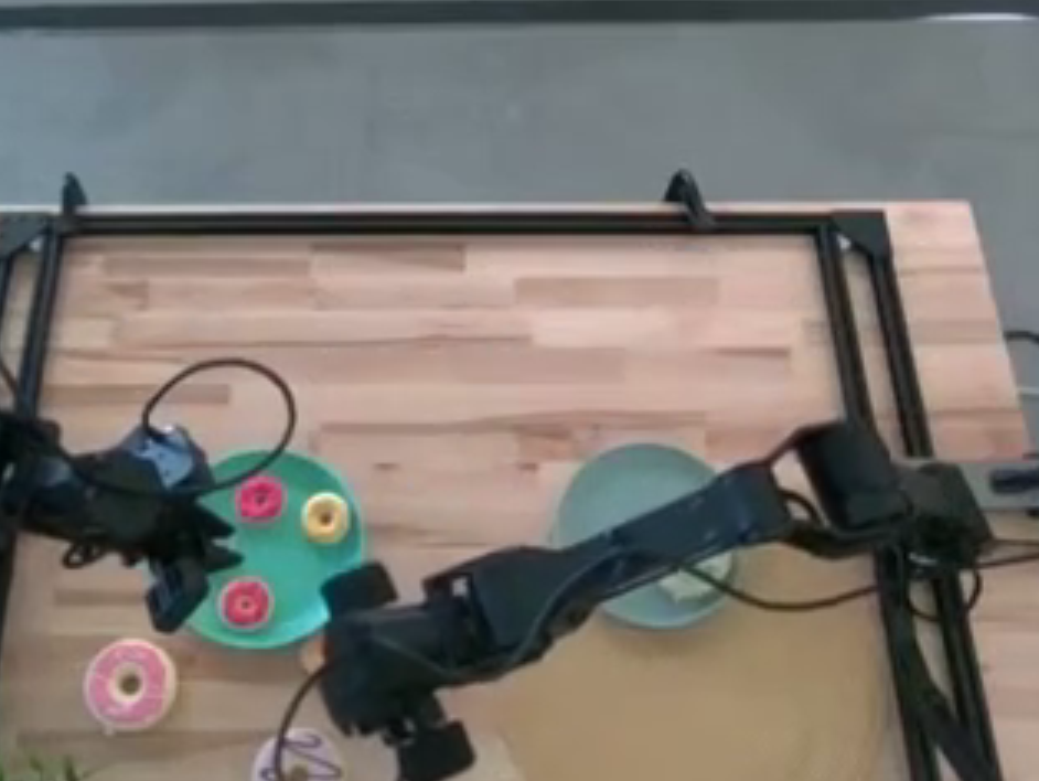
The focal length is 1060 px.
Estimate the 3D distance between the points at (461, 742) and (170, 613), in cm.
26.2
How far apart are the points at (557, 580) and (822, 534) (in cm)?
17.6
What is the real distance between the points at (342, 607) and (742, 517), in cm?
34.8
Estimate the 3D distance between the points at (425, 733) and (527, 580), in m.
0.196
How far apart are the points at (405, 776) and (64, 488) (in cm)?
35.8
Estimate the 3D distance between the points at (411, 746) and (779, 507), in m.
0.356
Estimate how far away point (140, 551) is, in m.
0.835
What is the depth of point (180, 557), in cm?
81.1
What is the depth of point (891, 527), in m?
0.694
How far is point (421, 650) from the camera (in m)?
0.753
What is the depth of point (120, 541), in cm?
81.9
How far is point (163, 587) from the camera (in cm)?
80.5
